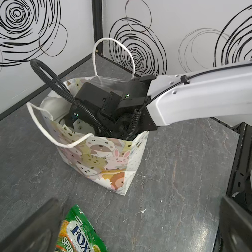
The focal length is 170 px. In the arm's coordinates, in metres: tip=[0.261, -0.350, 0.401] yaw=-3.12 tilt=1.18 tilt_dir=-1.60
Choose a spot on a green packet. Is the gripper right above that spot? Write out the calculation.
Green packet: pixel (81, 232)
Spot straight below the gripper: (117, 247)
Gap right in the image ≈ -0.083 m
Gap up in the image ≈ 0.022 m
Image right, in the arm's axes = (cos(yaw), sin(yaw)) = (cos(-3.12), sin(-3.12)) = (-1.000, -0.022)
Image up, in the arm's axes = (-sin(yaw), cos(yaw)) = (0.022, -1.000)
Move = gap right × image right + gap up × image up = -0.083 × (-1.000, -0.022) + 0.022 × (0.022, -1.000) = (0.083, -0.020) m
Goal = tip + move = (0.261, -0.350) + (0.083, -0.020) = (0.344, -0.370) m
Length of the move = √(0.083² + (-0.020)²) = 0.085 m
Lined up (within 0.02 m)? 0.085 ≥ 0.02, so no
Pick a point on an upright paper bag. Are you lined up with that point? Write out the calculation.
Upright paper bag: pixel (105, 159)
Spot straight below the gripper: (117, 247)
Gap right in the image ≈ -0.040 m
Gap up in the image ≈ 0.115 m
Image right, in the arm's axes = (cos(yaw), sin(yaw)) = (cos(-3.12), sin(-3.12)) = (-1.000, -0.022)
Image up, in the arm's axes = (-sin(yaw), cos(yaw)) = (0.022, -1.000)
Move = gap right × image right + gap up × image up = -0.040 × (-1.000, -0.022) + 0.115 × (0.022, -1.000) = (0.043, -0.114) m
Goal = tip + move = (0.261, -0.350) + (0.043, -0.114) = (0.304, -0.464) m
Length of the move = √(0.043² + (-0.114)²) = 0.122 m
Lined up (within 0.02 m)? 0.122 ≥ 0.02, so no
